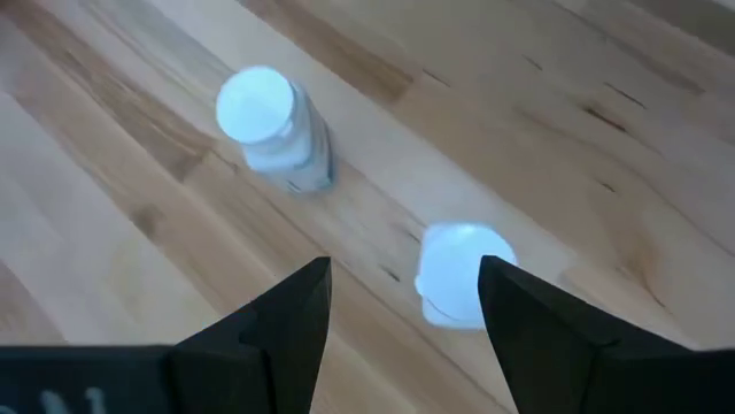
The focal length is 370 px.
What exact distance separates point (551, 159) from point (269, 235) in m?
0.191

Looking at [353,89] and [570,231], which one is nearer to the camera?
[570,231]

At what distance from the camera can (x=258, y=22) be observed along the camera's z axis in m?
0.285

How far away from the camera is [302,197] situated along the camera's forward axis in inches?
10.01

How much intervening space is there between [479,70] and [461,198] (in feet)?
0.295

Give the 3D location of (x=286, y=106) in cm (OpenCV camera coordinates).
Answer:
(-4.1, -4.9, 17.4)

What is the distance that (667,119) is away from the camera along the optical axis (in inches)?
9.05

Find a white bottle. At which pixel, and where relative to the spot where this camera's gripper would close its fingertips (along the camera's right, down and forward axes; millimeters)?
[465, 276], offset (26, 8, 39)

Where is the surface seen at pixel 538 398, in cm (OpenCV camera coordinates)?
(3.4, 3.9, 7.6)

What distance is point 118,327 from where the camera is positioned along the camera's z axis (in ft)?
0.838

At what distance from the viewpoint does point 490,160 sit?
0.789ft

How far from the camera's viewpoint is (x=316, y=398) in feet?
0.751

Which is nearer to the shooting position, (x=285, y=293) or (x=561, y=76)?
(x=285, y=293)

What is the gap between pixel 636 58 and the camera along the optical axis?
239 millimetres

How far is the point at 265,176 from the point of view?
261mm

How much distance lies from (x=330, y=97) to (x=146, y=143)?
14.5cm

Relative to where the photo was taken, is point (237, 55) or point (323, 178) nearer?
point (323, 178)
